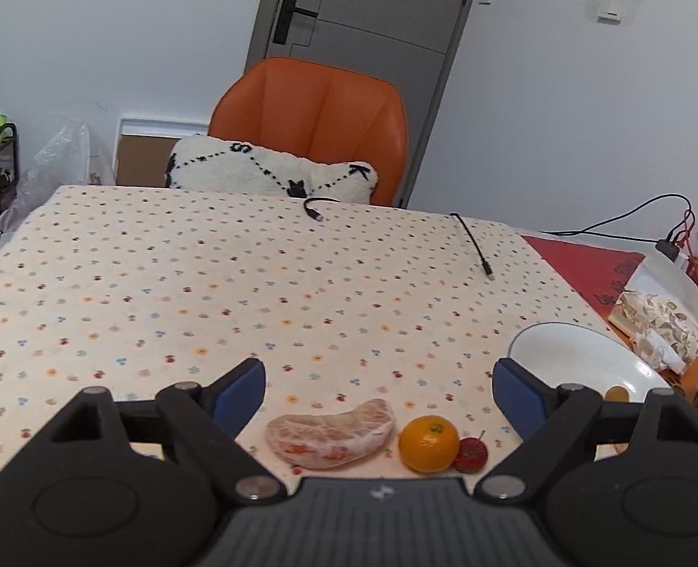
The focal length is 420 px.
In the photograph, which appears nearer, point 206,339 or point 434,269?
point 206,339

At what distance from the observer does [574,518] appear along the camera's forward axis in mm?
48

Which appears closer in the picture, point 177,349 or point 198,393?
point 198,393

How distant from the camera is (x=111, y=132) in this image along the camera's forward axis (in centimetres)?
147.5

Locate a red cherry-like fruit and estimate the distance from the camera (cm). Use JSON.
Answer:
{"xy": [471, 453], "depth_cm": 25.6}

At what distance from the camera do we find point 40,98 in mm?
1267

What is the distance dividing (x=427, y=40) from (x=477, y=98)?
37.9cm

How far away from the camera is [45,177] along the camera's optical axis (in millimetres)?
1241

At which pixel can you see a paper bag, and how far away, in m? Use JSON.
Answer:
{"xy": [656, 317], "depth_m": 0.438}

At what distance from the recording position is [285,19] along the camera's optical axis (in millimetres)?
1413

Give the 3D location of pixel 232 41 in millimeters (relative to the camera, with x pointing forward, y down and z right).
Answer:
(1423, -946, -483)

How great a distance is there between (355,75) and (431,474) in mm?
962

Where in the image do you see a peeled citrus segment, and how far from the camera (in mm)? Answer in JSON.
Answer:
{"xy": [330, 433], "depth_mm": 249}

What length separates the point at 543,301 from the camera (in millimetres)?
498

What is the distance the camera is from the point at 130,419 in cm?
8.9

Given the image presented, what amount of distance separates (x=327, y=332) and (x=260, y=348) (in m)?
0.062

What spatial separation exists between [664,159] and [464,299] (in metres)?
0.796

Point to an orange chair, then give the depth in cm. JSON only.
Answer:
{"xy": [309, 131], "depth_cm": 98.6}

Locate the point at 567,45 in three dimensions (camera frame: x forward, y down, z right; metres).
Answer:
(1.060, -0.766, 0.694)

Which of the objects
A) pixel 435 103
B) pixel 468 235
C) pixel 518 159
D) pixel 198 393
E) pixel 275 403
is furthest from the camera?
pixel 435 103

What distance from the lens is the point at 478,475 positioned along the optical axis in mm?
260

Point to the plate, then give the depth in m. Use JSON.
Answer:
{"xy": [571, 351], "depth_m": 0.373}
